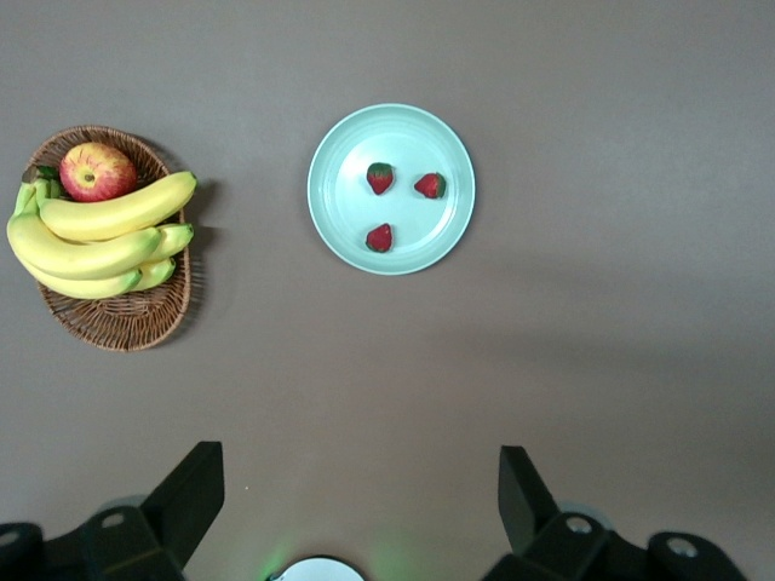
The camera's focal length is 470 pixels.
To fit around the plate, the fingers should spread 20 cm.
The depth of the plate is 57 cm.
Looking through the camera, the brown wicker basket is about 62 cm away.
